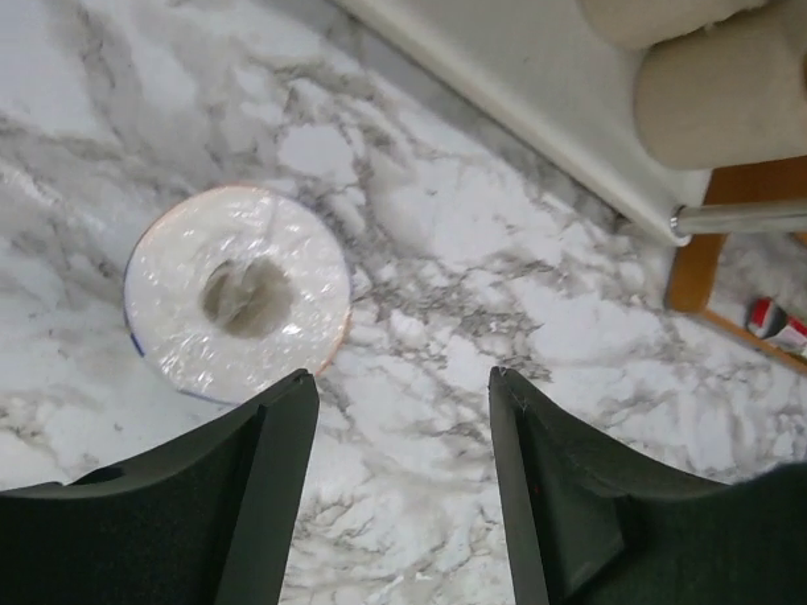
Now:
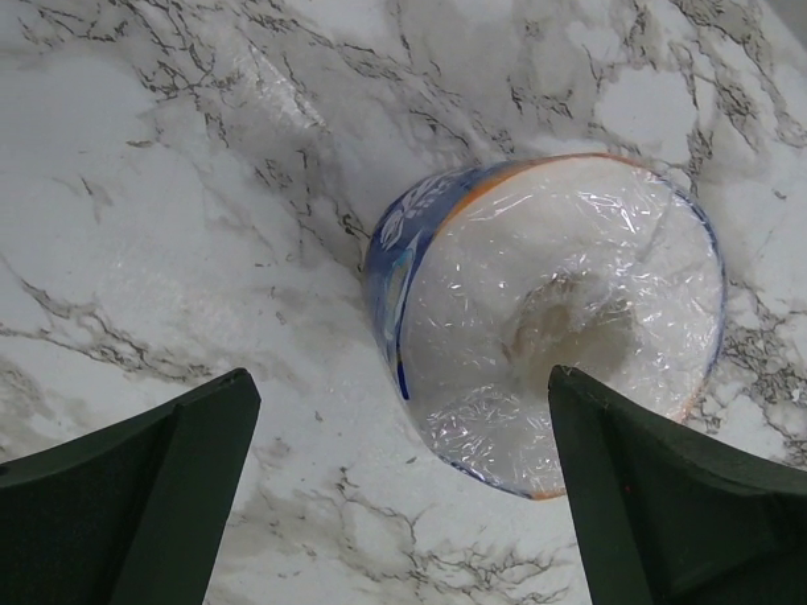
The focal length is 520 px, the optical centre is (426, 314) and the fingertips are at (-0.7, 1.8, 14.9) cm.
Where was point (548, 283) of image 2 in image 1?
[220, 266]
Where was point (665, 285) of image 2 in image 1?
[289, 251]
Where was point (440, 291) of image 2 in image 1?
[143, 283]
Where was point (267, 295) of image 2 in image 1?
[46, 338]
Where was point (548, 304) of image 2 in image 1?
[218, 276]
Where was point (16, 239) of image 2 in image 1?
out of view
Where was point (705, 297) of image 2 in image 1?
[325, 253]
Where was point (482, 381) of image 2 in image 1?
[191, 332]
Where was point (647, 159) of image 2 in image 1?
[326, 184]
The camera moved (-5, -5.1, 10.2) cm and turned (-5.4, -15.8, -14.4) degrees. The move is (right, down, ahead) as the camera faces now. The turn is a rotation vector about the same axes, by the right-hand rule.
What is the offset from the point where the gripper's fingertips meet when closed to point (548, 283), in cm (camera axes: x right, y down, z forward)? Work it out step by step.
Match in image 1: (220, 266)
Lens distortion: small
With the camera's turn undone = (220, 266) rotated by (5.4, 15.8, 14.4) degrees = (393, 191)
Disparity in x = 393 − 548 = -155 px
Pixels from centre = 393 − 426 = -33 px
Depth = (focal length × move right − pixels from centre × move ahead) / disparity = (520 × (-5) − (-33) × 10.2) / (-155) = (-2600 − (-336.6)) / (-155) = -2263.4 / (-155) = 14.6 cm
Right of the camera = (x − centre x) × depth / focal length = (548 − 426) × 14.6 / 520 = 3.4 cm
Down from the camera = (y − centre y) × depth / focal length = (283 − 314) × 14.6 / 520 = -0.9 cm
Offset = (right, down, depth) − fingertips = (3.4, -0.9, 14.6) − (-0.7, 1.8, 14.9) = (4.1, -2.7, -0.3) cm
Between the fingers? no
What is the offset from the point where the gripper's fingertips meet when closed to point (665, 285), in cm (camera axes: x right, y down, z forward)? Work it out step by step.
Match in image 1: (289, 251)
Lens distortion: small
With the camera's turn undone = (289, 251) rotated by (5.4, 15.8, 14.4) degrees = (459, 189)
Disparity in x = 459 − 665 = -206 px
Pixels from centre = 459 − 426 = 33 px
Depth = (focal length × move right − pixels from centre × move ahead) / disparity = (520 × (-5) − 33 × 10.2) / (-206) = (-2600 − 336.6) / (-206) = -2936.6 / (-206) = 14.3 cm
Right of the camera = (x − centre x) × depth / focal length = (665 − 426) × 14.3 / 520 = 6.6 cm
Down from the camera = (y − centre y) × depth / focal length = (285 − 314) × 14.3 / 520 = -0.8 cm
Offset = (right, down, depth) − fingertips = (6.6, -0.8, 14.3) − (-0.7, 1.8, 14.9) = (7.3, -2.6, -0.6) cm
Between the fingers? no
